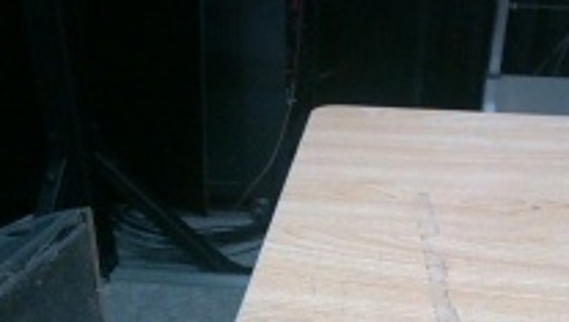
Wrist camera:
Q1. So how far away from us is the point at (336,235) in this picture? Tell me briefly.
A1. Somewhere near 0.32 meters.

Q2. I'm wondering how far the point at (100,81) is from the point at (193,183). Tell me briefly.
A2. Close to 0.32 meters.

Q3. how far between the point at (336,235) and the point at (537,34)
Tell me briefly.
A3. Estimated: 1.77 meters.

Q4. Which is nearest the camera out of the point at (325,312) and the point at (193,183)? Answer in a sentence.
A4. I'd say the point at (325,312).

Q5. If I'm looking through this camera, how far away is the point at (496,174)? Answer in a sentence.
A5. The point at (496,174) sits about 0.38 meters away.

Q6. Looking at this photo, what's the depth of the point at (537,34)? Answer in a sentence.
A6. Its depth is about 1.86 meters.

Q7. Could you check if the point at (177,163) is closer to the camera than 0.71 meters? True or false?
A7. False

